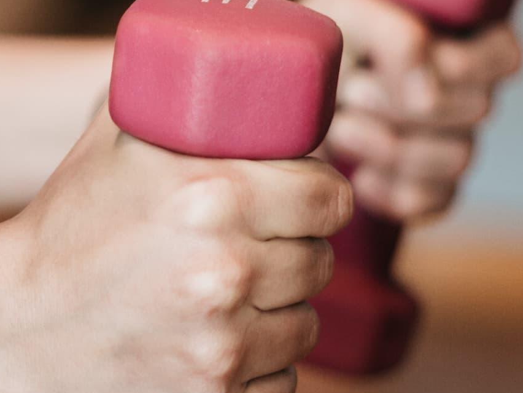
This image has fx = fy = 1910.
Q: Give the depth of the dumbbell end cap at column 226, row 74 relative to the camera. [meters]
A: Roughly 0.51 meters.
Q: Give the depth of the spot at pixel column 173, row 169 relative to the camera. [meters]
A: Roughly 0.52 meters.
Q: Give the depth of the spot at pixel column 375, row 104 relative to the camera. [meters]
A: Roughly 0.75 meters.
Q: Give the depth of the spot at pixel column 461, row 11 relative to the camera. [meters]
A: Roughly 0.73 meters.
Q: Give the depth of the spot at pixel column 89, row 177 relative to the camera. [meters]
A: Roughly 0.53 meters.
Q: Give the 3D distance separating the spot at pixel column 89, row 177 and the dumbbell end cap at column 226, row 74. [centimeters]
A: Roughly 5 centimeters.
